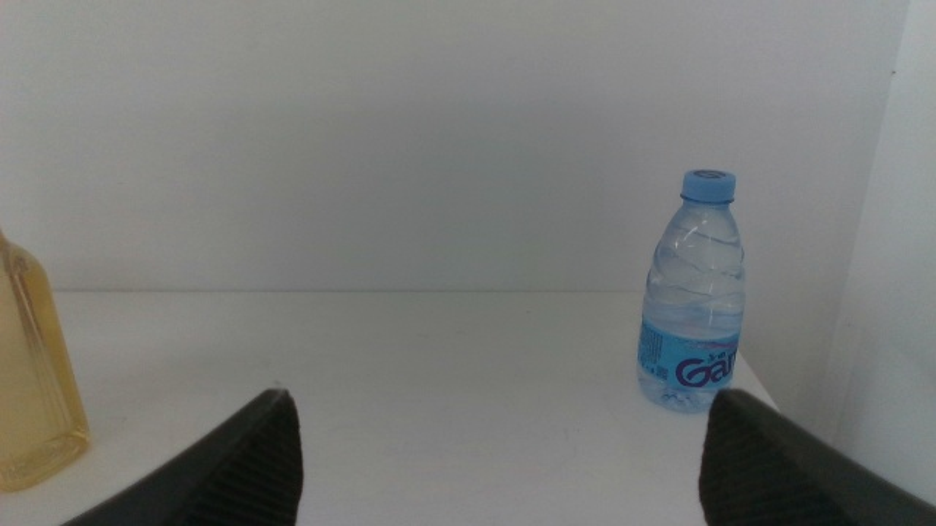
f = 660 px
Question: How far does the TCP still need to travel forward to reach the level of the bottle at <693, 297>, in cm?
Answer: Approximately 30 cm

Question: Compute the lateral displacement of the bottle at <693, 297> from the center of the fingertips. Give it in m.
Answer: Right by 0.14 m

